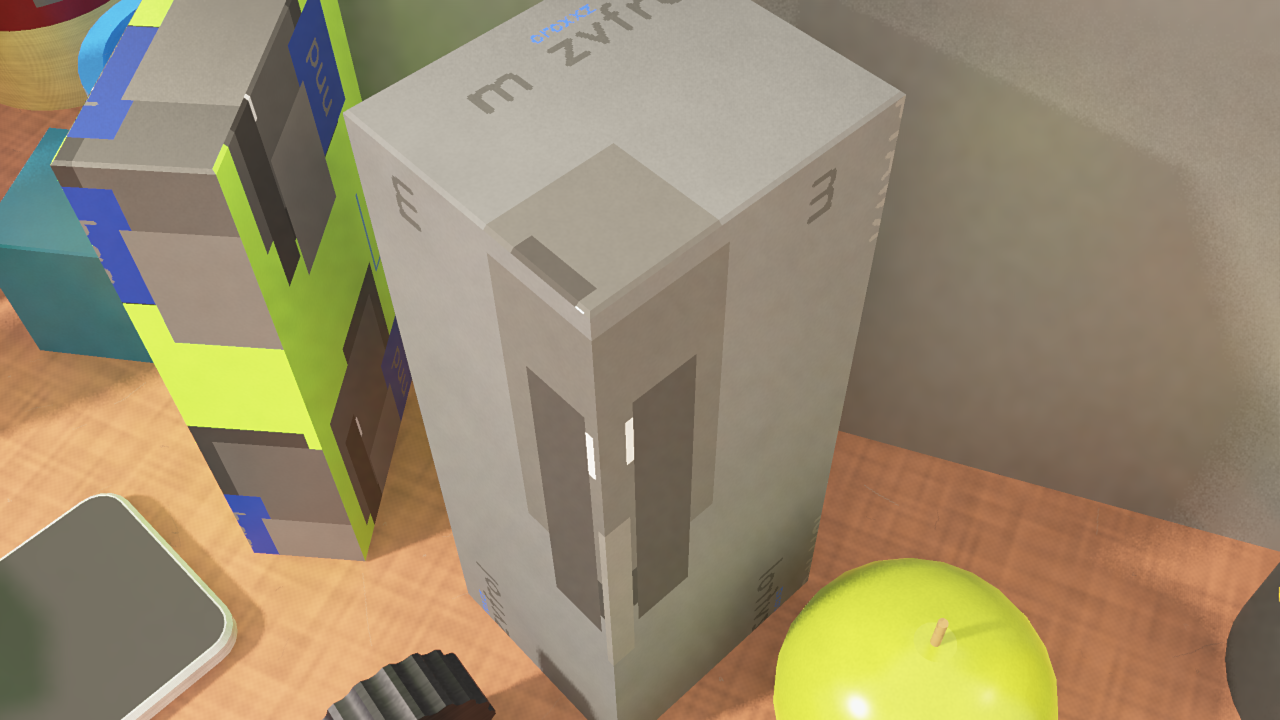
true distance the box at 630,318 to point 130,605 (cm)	23.4
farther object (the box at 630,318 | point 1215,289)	point 1215,289
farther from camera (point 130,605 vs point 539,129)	point 130,605
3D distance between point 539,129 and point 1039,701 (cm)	18.3
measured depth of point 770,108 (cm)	22.4
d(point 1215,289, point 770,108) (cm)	15.3
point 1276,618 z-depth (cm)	32.8
